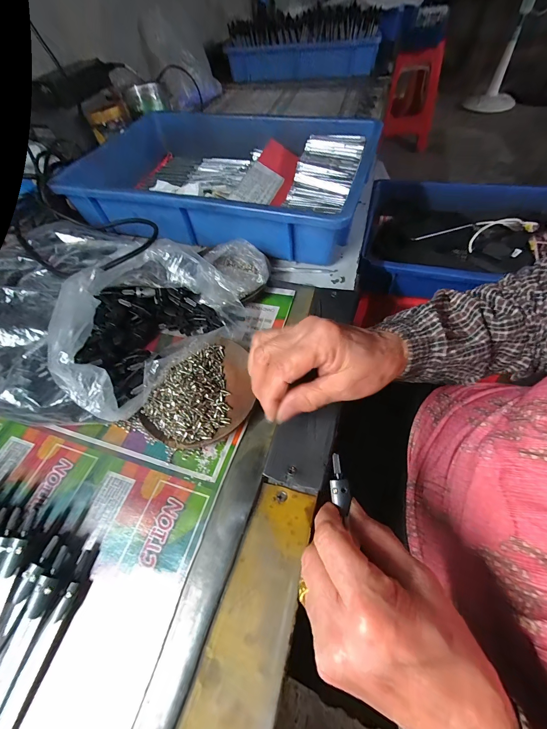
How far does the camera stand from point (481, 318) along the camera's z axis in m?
0.255

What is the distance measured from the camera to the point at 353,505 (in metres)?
0.198

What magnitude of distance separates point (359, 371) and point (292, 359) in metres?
0.050

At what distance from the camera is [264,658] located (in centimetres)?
18.1

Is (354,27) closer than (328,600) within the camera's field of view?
No

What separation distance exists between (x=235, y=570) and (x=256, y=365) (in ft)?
0.484

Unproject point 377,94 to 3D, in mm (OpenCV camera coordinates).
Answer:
(273, -709, 758)

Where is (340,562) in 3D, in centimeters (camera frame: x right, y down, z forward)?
(3.5, 10.4, 15.2)

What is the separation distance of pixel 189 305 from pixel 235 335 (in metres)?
0.079

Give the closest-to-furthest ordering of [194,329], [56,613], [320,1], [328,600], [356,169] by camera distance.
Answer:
[328,600] < [56,613] < [194,329] < [356,169] < [320,1]

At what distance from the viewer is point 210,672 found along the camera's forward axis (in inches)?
7.05

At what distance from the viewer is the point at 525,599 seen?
191 millimetres

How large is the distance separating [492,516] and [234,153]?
67.0 centimetres

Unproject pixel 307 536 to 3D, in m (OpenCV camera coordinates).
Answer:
(0.025, 0.129, 0.216)

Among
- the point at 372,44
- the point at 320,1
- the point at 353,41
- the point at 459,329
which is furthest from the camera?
the point at 320,1

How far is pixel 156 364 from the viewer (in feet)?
0.859

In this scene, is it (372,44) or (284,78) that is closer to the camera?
(372,44)

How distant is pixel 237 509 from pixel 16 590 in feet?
0.505

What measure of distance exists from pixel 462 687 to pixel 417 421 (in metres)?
0.298

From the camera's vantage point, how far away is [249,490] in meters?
0.232

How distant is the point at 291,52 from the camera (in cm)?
81.2

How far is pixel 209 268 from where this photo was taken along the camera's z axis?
32.7 cm
